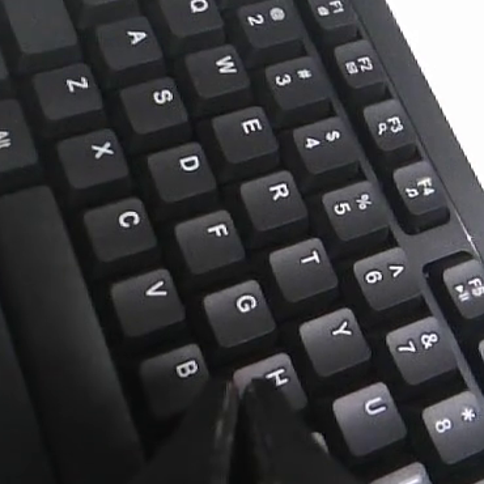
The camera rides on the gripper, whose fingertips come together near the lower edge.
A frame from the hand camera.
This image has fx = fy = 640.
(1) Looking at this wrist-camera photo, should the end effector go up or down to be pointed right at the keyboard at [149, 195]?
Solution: Should be up.
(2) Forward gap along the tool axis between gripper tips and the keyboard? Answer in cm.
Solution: About 5.3 cm.
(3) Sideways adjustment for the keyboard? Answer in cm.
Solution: Should be 2.0 cm left.
